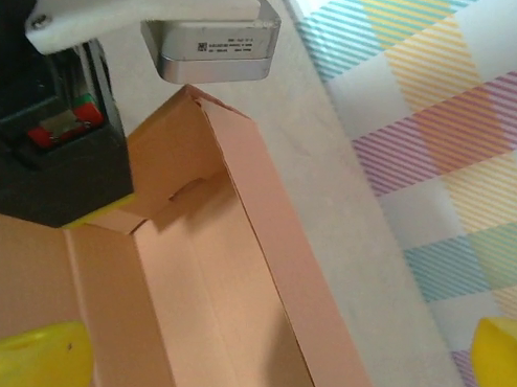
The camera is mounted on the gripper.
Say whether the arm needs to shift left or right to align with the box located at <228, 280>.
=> left
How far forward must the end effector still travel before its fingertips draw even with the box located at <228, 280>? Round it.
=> 8 cm
